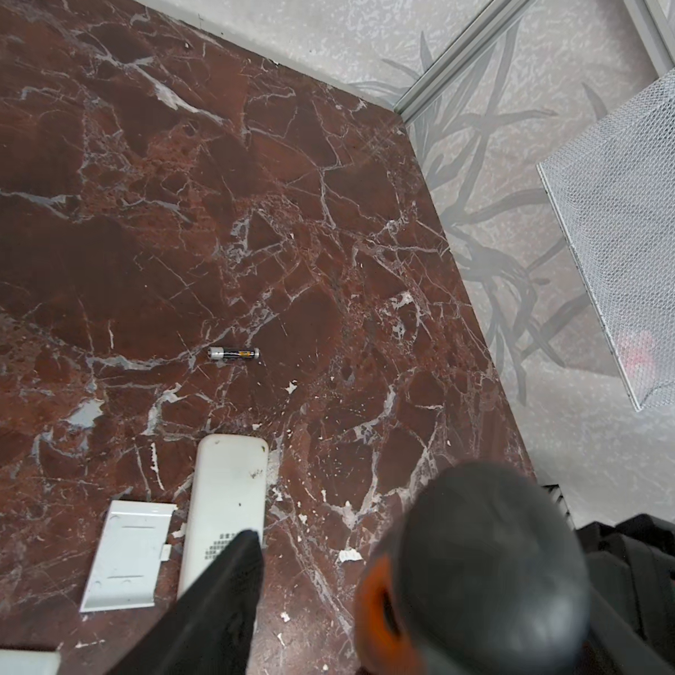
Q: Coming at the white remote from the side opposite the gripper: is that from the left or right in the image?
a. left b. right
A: a
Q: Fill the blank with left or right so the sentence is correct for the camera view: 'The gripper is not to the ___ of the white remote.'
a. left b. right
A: a
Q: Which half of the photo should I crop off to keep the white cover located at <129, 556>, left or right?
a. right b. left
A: a
